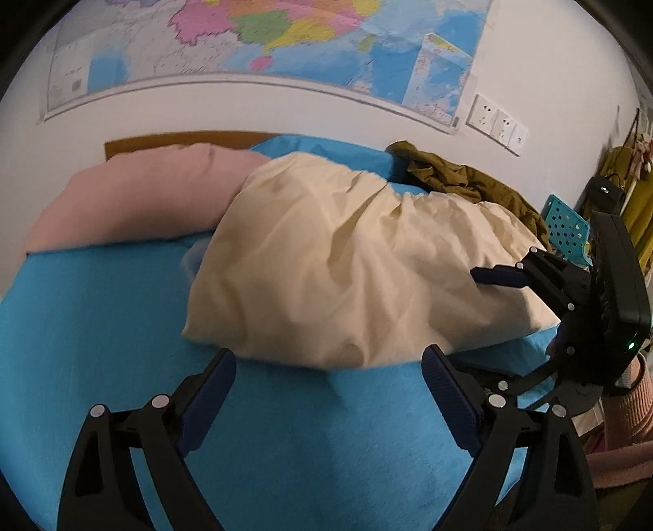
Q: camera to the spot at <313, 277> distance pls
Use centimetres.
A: Its depth is about 14 cm.
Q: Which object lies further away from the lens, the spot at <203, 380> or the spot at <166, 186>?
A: I'd go with the spot at <166, 186>.
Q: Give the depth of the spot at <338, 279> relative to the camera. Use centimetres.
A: It's roughly 15 cm from the lens.
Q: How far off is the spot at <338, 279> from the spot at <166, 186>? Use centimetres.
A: It comes to 17 cm.
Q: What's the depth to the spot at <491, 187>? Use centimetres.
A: 40 cm or so.
